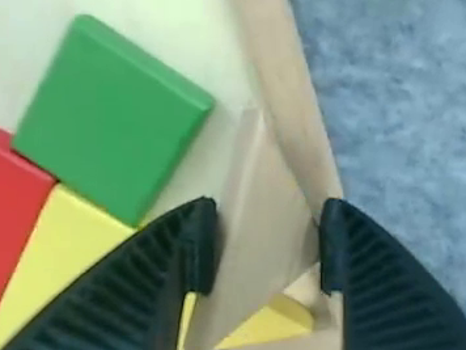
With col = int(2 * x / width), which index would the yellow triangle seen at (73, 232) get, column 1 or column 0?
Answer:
column 0
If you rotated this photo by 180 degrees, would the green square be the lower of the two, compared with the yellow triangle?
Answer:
yes
